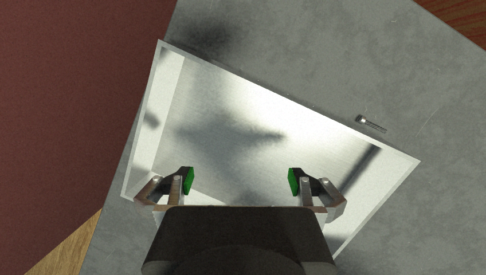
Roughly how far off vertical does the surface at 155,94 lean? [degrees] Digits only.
0
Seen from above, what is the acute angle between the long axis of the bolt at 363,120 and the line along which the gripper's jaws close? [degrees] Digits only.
24
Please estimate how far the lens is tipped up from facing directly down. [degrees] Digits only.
20
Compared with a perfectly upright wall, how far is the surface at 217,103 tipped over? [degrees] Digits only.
90
